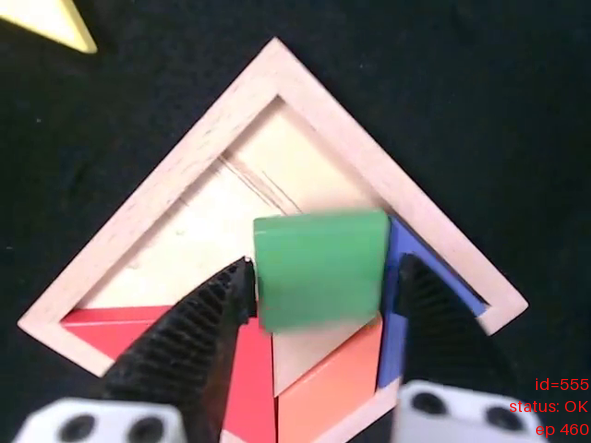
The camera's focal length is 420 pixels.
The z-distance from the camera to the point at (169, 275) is one hundred forty-three millimetres.
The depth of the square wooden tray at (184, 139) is one hundred twenty-four millimetres.
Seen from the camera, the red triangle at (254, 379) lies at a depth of one hundred fifty-one millimetres.
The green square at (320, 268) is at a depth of one hundred twenty-six millimetres.
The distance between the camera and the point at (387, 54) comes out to one hundred twenty-three millimetres.
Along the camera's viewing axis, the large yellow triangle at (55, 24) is one hundred ten millimetres out.
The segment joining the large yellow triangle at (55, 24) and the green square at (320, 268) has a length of ninety-eight millimetres.
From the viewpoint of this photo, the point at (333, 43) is one hundred twenty-two millimetres away.
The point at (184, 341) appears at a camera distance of ninety-four millimetres.
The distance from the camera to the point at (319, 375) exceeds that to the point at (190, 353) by sixty-three millimetres.
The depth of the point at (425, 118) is one hundred thirty millimetres.
